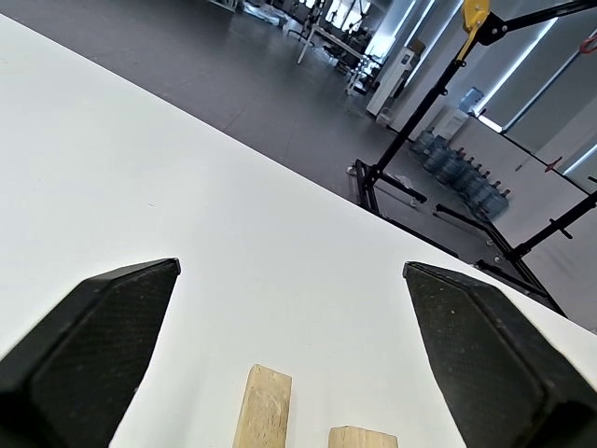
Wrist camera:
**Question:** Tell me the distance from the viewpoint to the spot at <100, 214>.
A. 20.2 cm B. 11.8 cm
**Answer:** A

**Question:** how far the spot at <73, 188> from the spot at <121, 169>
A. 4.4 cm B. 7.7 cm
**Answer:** A

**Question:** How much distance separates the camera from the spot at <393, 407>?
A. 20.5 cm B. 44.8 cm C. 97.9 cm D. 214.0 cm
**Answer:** A

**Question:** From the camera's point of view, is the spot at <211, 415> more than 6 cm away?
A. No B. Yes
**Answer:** B

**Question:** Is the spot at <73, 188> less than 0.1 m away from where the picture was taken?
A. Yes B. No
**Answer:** B

